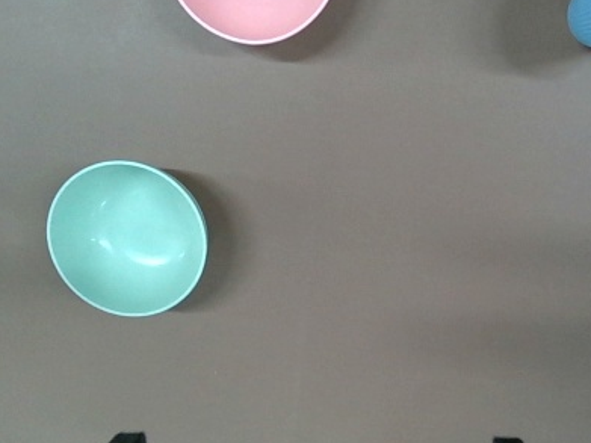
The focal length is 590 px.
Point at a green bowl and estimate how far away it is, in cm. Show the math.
Location: (126, 227)
Edges: (47, 238), (206, 238)
Apparent size = 206 − 47 = 159 px
Actual size ≈ 13.2 cm
Depth = focal length × actual size / apparent size = 590 × 13.2 / 159 = 49.0 cm
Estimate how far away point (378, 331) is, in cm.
56.3
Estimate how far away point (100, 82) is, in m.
0.514
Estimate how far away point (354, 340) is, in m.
0.566
